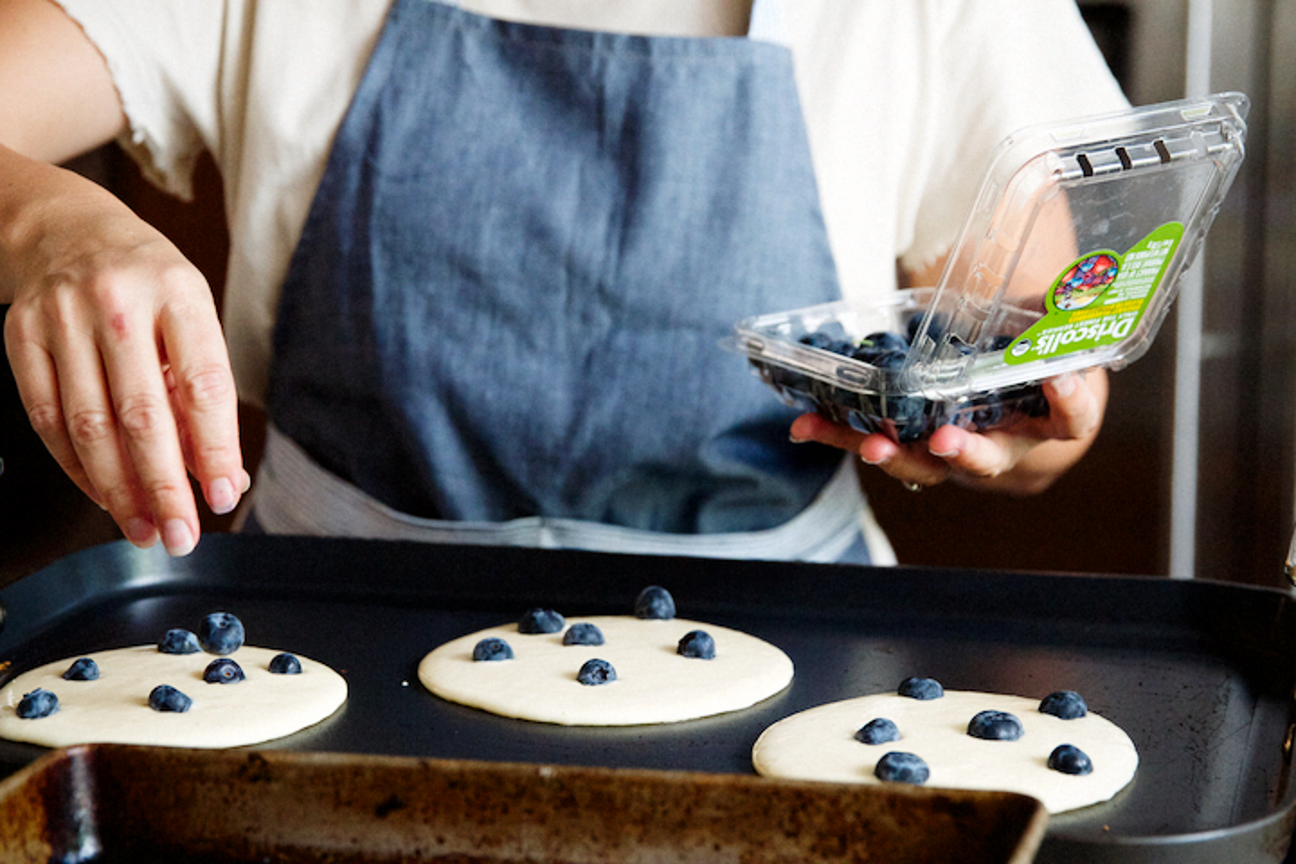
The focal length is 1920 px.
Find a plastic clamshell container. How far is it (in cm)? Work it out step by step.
Location: (1025, 278)
Opposite edges: (805, 407), (1244, 134)
Apparent span = sqrt((1244 - 805)^2 + (407 - 134)^2) = 517 px
Real span ≈ 17.7 cm
Distance from the camera = focal length * real span / apparent span = 1920 * 17.7 / 517 = 65.7 cm
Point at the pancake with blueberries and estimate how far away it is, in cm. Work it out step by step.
Location: (958, 744)
Opposite edges: (760, 737), (1134, 751)
Apparent span = sqrt((1134 - 760)^2 + (751 - 737)^2) = 374 px
Real span ≈ 12.2 cm
Distance from the camera = focal length * real span / apparent span = 1920 * 12.2 / 374 = 62.6 cm
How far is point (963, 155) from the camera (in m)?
0.820
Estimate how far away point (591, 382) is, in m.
0.796
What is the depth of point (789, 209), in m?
0.804
